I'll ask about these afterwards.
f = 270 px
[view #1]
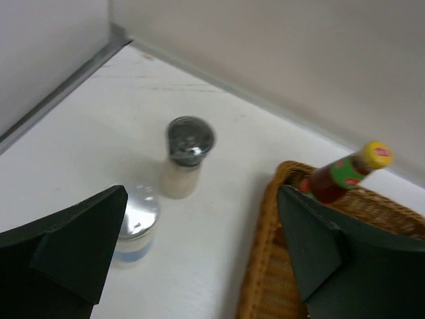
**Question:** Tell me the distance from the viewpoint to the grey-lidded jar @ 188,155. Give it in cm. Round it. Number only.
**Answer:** 32

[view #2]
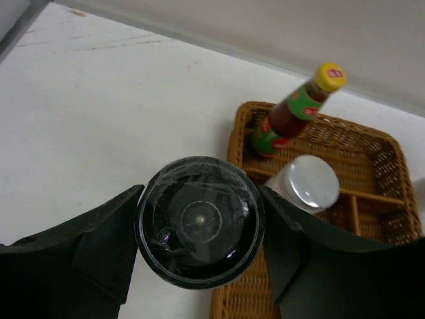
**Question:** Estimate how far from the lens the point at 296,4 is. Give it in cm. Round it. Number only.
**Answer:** 46

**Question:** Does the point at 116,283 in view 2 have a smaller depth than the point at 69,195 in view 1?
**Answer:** yes

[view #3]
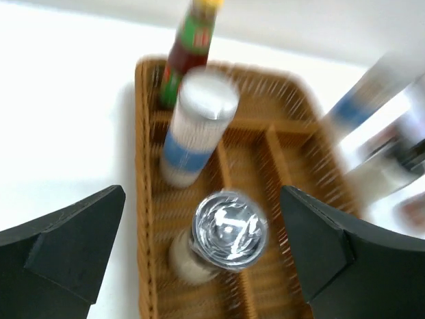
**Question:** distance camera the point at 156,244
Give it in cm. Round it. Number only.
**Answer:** 31

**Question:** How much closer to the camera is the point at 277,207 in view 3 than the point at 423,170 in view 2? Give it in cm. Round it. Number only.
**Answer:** 16

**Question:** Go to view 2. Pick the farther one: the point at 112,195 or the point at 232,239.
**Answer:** point at 112,195

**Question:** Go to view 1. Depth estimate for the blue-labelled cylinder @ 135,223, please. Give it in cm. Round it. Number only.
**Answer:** 25

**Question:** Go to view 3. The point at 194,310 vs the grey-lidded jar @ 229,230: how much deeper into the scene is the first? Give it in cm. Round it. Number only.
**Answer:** 8

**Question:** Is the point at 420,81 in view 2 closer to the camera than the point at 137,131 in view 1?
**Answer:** no

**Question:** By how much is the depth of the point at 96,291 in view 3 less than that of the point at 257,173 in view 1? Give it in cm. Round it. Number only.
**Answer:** 38

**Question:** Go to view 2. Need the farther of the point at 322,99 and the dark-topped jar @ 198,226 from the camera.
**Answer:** point at 322,99

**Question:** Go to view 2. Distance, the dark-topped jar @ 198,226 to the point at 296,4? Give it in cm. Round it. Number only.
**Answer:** 48

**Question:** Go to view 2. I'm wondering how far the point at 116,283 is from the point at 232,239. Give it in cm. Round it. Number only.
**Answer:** 5

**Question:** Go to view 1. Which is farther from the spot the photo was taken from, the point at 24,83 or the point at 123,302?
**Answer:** point at 24,83

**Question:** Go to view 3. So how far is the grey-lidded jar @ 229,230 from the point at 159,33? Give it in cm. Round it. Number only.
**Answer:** 48

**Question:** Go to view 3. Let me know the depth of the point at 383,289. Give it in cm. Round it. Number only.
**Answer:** 6

